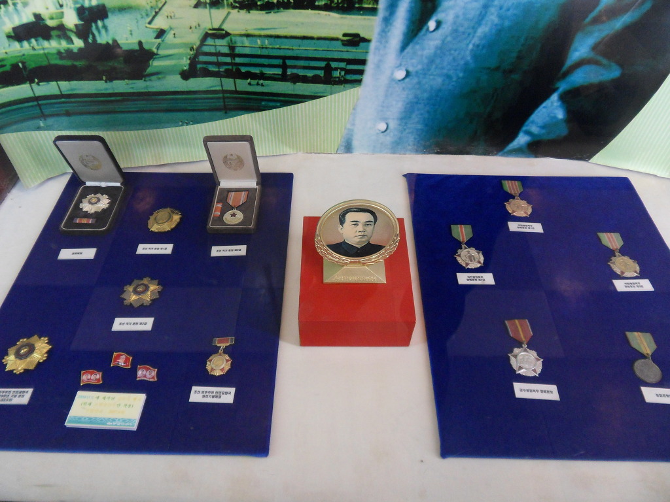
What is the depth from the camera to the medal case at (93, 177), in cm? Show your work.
Edge pixels: (89, 135), (89, 232)
Real size across the line of sight ≈ 16.6 cm
Size in the image = 232 − 135 = 97 px
Focal length ≈ 460 px
Distance from the camera = focal length × real size / size in the image = 460 × 16.6 / 97 = 78.7 cm
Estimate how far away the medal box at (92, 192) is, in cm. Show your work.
Edge pixels: (89, 135), (89, 232)
Real size across the line of sight ≈ 16.6 cm
Size in the image = 232 − 135 = 97 px
Distance from the camera = focal length × real size / size in the image = 460 × 16.6 / 97 = 78.7 cm
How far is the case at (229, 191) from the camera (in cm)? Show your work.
Edge pixels: (230, 135), (235, 233)
Real size across the line of sight ≈ 16.8 cm
Size in the image = √((235 − 230)² + (233 − 135)²) = 98 px
Distance from the camera = focal length × real size / size in the image = 460 × 16.8 / 98 = 78.9 cm
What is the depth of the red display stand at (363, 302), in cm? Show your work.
Edge pixels: (316, 216), (316, 346)
Real size across the line of sight ≈ 19.9 cm
Size in the image = 346 − 216 = 130 px
Distance from the camera = focal length × real size / size in the image = 460 × 19.9 / 130 = 70.4 cm
